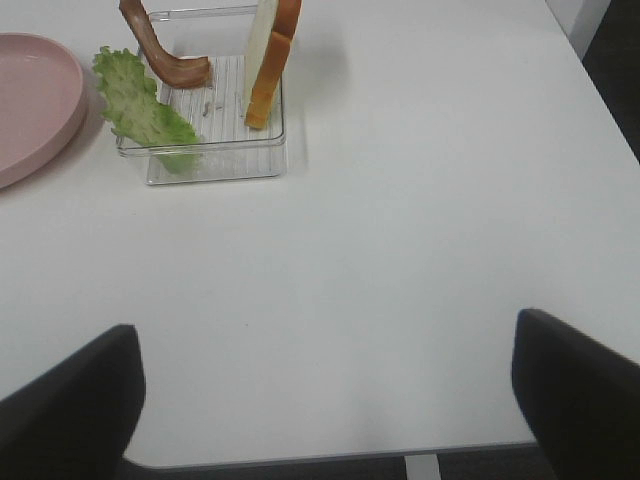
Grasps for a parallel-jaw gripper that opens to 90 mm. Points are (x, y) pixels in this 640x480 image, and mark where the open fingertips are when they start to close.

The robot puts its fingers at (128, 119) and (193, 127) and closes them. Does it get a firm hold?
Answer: No

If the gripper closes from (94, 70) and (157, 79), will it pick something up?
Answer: Yes

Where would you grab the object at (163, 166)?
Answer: [[108, 149], [220, 137]]

